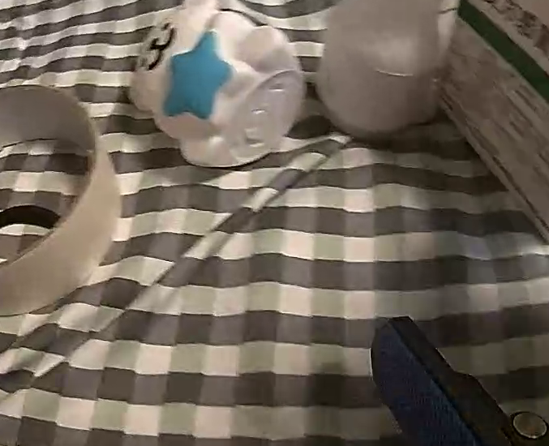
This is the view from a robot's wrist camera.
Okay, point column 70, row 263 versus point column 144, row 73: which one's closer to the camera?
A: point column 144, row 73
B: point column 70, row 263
B

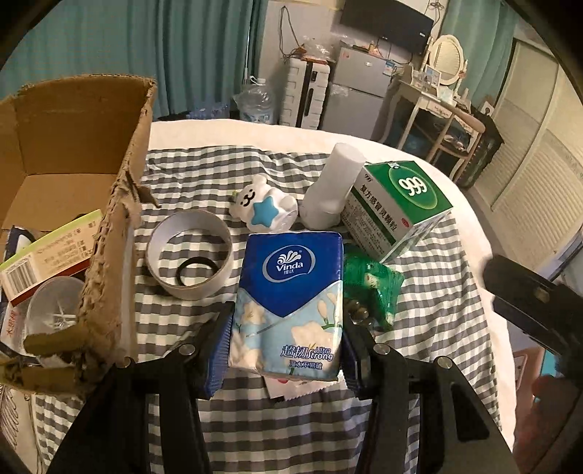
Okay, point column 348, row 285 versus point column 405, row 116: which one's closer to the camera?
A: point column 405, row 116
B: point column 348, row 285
B

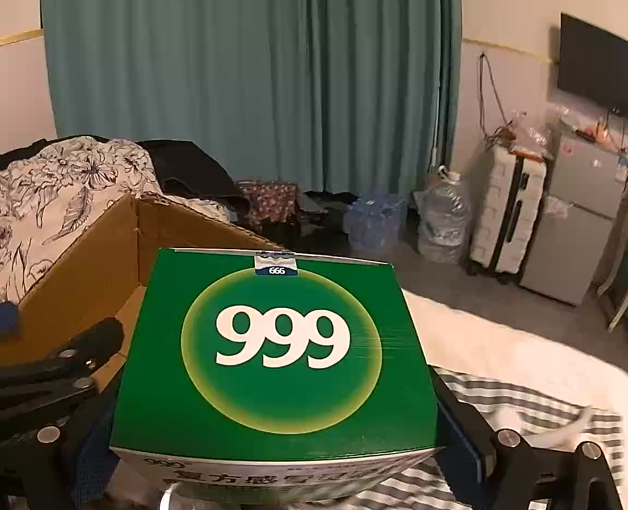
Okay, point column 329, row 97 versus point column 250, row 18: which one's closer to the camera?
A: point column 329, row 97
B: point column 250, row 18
B

